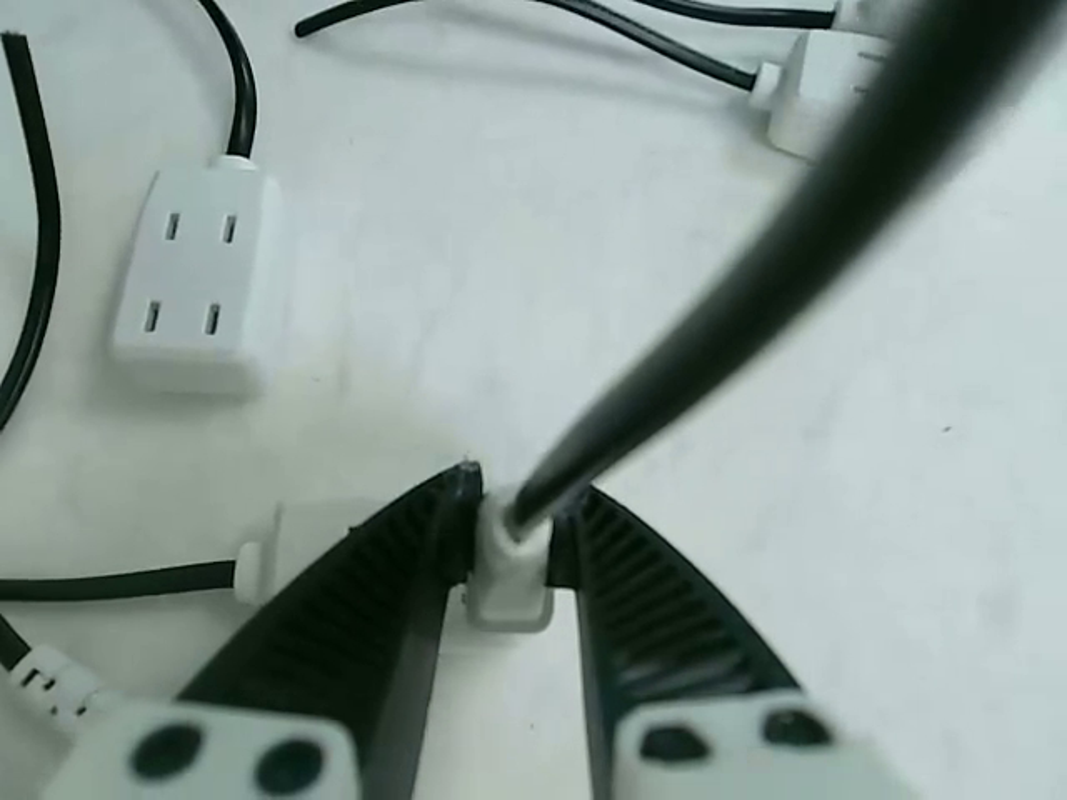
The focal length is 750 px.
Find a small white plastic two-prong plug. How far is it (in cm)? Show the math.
Location: (507, 582)
Edges: (475, 560), (547, 560)
Size in pixels = 547 - 475 = 72 px
Real size ≈ 1.2 cm
Distance = focal length · real size / size in pixels = 750 · 1.2 / 72 = 12.5 cm
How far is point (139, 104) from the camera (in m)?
0.192
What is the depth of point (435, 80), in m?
0.201
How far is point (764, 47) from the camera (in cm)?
21.1
